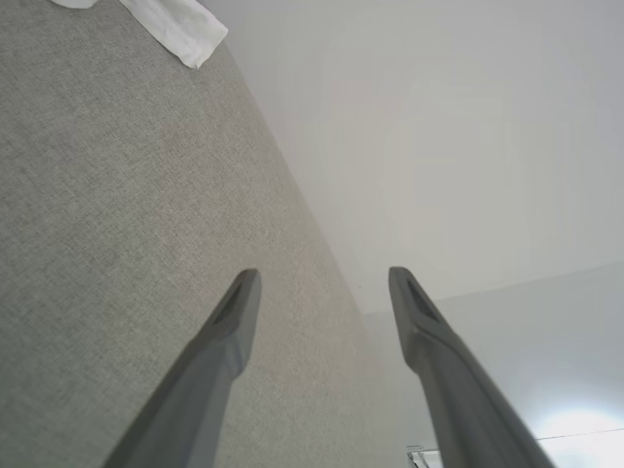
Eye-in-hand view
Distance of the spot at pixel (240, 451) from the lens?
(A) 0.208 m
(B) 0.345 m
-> A
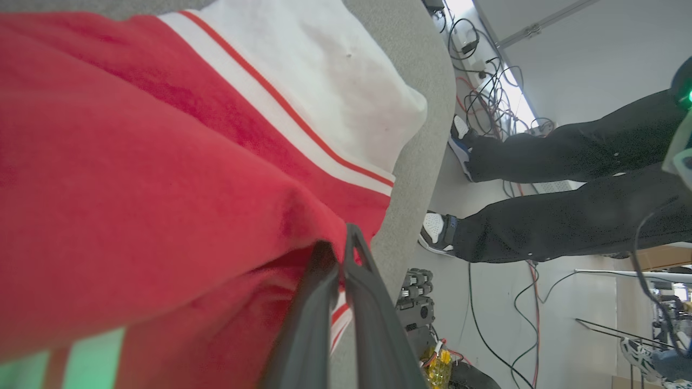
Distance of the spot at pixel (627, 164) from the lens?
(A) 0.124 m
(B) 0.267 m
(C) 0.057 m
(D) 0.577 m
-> D
